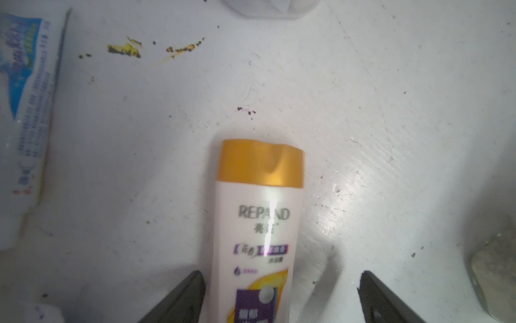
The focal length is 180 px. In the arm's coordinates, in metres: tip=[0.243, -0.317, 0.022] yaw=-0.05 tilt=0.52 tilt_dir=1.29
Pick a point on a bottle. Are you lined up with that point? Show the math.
Bottle: pixel (258, 193)
Going straight down, the gripper lands at: (274, 275)
Gap right in the image ≈ -0.009 m
Gap up in the image ≈ 0.042 m
Image right, in the arm's axes = (cos(yaw), sin(yaw)) = (cos(-0.05), sin(-0.05)) = (0.999, -0.050)
Image up, in the arm's axes = (-sin(yaw), cos(yaw)) = (0.050, 0.999)
Move = gap right × image right + gap up × image up = -0.009 × (0.999, -0.050) + 0.042 × (0.050, 0.999) = (-0.007, 0.042) m
Goal = tip + move = (0.243, -0.317) + (-0.007, 0.042) = (0.236, -0.275) m
Distance to move = √((-0.007)² + 0.042²) = 0.043 m
Lined up (within 0.02 m)? 0.043 ≥ 0.02, so no
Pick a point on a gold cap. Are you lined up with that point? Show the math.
Gold cap: pixel (253, 162)
Going straight down, the gripper lands at: (274, 275)
Gap right in the image ≈ -0.012 m
Gap up in the image ≈ 0.054 m
Image right, in the arm's axes = (cos(yaw), sin(yaw)) = (cos(-0.05), sin(-0.05)) = (0.999, -0.050)
Image up, in the arm's axes = (-sin(yaw), cos(yaw)) = (0.050, 0.999)
Move = gap right × image right + gap up × image up = -0.012 × (0.999, -0.050) + 0.054 × (0.050, 0.999) = (-0.009, 0.055) m
Goal = tip + move = (0.243, -0.317) + (-0.009, 0.055) = (0.234, -0.262) m
Distance to move = √((-0.009)² + 0.055²) = 0.056 m
Lined up (within 0.02 m)? 0.056 ≥ 0.02, so no
